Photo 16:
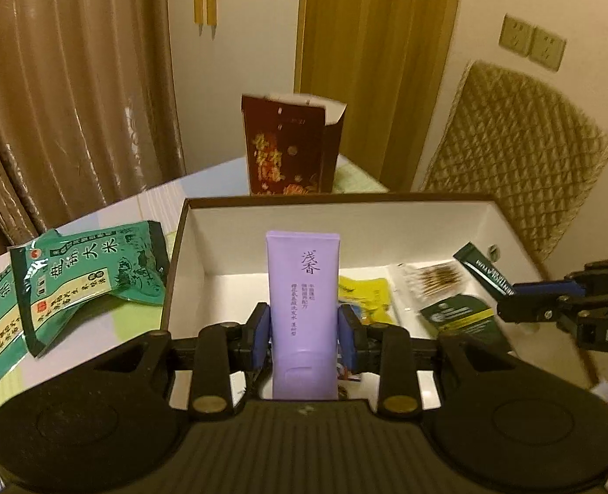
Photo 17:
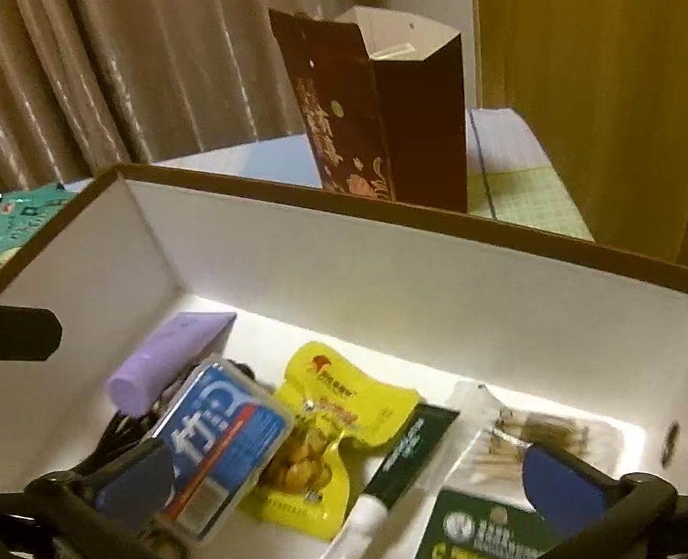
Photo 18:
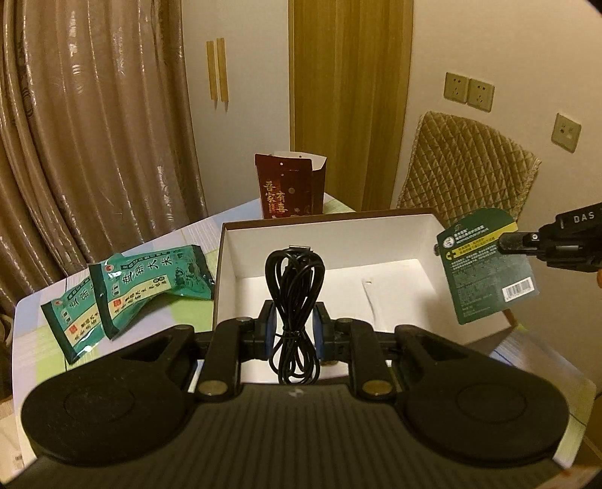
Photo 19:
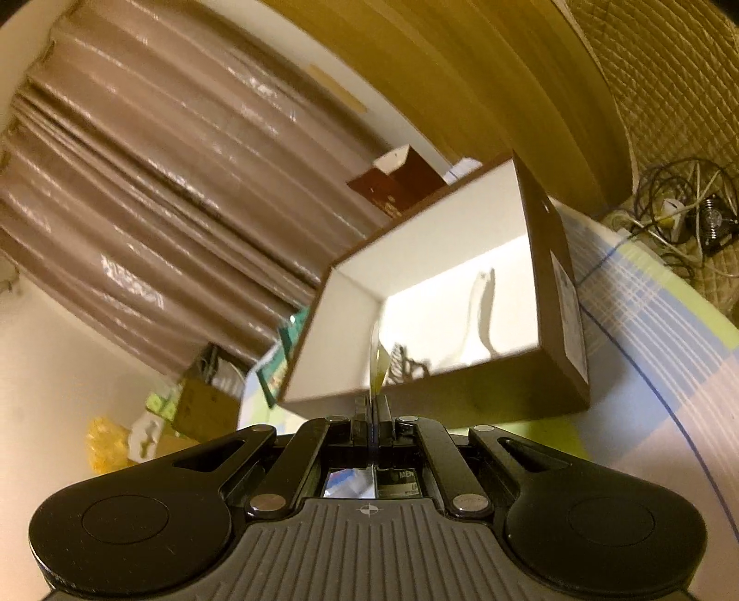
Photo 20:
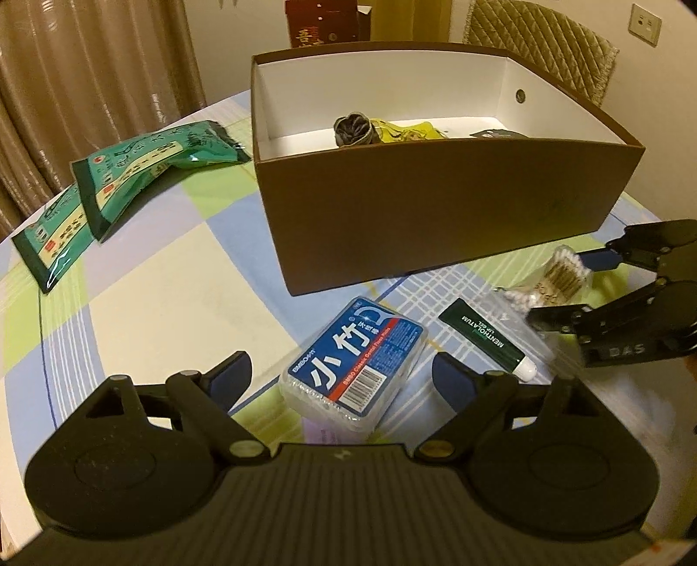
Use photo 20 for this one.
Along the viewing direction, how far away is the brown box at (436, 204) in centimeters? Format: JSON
{"answer_cm": 19.3}

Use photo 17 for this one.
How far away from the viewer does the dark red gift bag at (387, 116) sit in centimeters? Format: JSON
{"answer_cm": 32.7}

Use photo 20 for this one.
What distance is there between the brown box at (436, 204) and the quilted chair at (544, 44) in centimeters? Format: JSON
{"answer_cm": 78.0}

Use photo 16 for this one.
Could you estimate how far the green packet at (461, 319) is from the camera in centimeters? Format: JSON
{"answer_cm": 32.1}

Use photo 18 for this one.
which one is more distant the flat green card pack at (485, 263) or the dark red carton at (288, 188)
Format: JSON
{"answer": "dark red carton"}

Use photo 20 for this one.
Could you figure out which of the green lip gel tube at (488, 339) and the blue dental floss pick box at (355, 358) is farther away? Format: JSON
{"answer": "green lip gel tube"}

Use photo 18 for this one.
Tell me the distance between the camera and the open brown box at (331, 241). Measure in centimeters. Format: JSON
{"answer_cm": 43.3}

